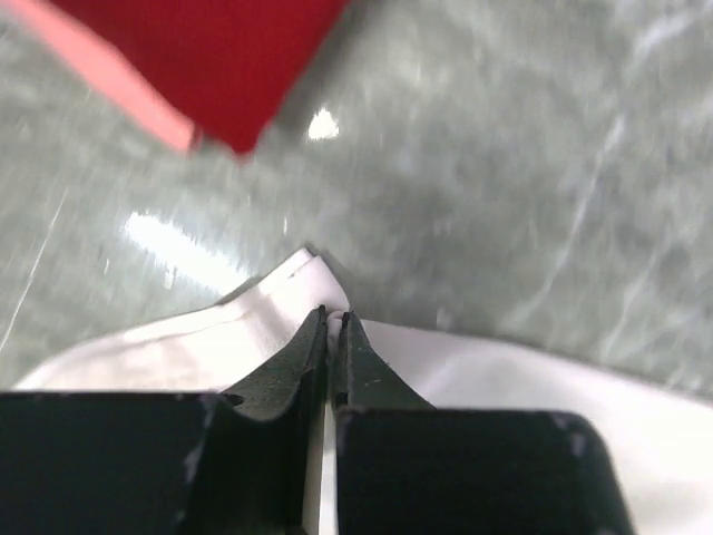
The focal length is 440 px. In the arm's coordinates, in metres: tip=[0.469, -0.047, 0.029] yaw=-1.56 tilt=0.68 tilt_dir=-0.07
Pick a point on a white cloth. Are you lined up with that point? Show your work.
White cloth: at (657, 431)
Spot straight below the gripper: (337, 310)
Error right in the picture ≈ 0.128 m
Error up in the picture ≈ -0.049 m
Picture right, in the arm's axes = (cos(yaw), sin(yaw)) = (cos(-1.56), sin(-1.56)) = (0.011, -1.000)
Picture up, in the arm's axes = (-sin(yaw), cos(yaw)) = (1.000, 0.011)
Move = error right × picture right + error up × picture up = 0.128 × (0.011, -1.000) + (-0.049) × (1.000, 0.011) = (-0.048, -0.129) m
New position = tip + move = (0.469, -0.047) + (-0.048, -0.129) = (0.421, -0.176) m
Length of the move = √((-0.048)² + (-0.129)²) = 0.138 m
Lined up (within 0.02 m)? 0.138 ≥ 0.02, so no
